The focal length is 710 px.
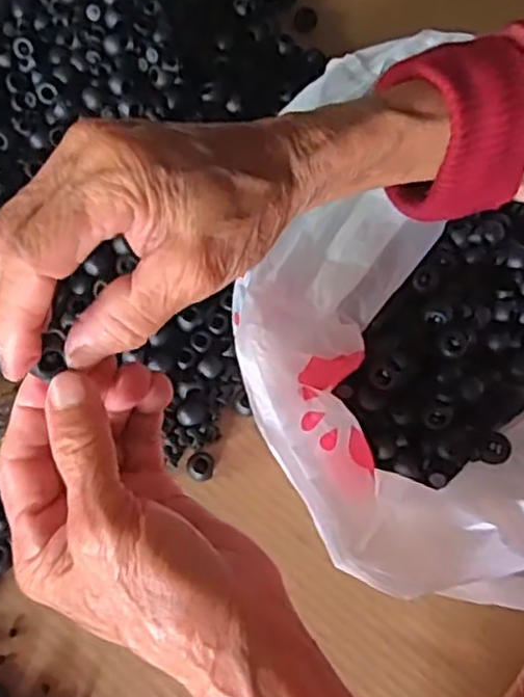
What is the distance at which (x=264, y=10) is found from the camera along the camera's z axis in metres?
0.494

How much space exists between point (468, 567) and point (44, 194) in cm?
22.0

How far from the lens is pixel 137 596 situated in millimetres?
212

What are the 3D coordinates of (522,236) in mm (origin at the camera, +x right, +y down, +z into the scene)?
(138, -59, 400)

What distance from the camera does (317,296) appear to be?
1.170ft

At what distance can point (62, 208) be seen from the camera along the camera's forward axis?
0.672ft

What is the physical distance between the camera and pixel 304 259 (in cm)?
36.3

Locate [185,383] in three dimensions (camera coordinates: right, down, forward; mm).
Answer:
(-45, 21, 391)

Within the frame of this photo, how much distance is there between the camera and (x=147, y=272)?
0.733 ft

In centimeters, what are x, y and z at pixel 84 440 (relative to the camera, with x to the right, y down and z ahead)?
(-5.8, 3.0, 22.3)

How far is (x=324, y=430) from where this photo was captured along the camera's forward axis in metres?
0.320

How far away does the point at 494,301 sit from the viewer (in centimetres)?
37.4

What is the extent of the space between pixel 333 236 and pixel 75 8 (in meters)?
0.217

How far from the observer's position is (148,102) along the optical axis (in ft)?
1.374
